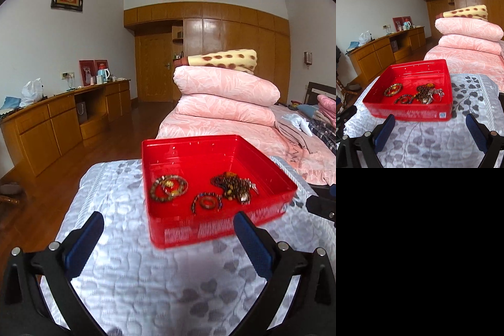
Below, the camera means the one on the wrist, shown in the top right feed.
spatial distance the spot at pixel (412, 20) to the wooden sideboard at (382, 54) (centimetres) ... 191.4
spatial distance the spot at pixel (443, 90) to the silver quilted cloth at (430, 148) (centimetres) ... 19.2
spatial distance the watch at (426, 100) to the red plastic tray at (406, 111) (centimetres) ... 7.9
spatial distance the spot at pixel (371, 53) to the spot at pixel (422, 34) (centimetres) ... 177.8
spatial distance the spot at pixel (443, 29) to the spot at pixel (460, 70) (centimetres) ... 44.0
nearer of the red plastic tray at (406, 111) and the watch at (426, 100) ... red plastic tray
